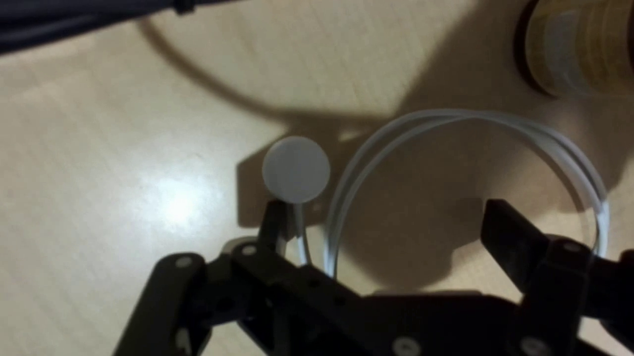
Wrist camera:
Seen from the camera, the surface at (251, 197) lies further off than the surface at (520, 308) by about 7cm.
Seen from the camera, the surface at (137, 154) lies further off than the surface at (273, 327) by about 5cm.
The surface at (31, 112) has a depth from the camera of 14cm.
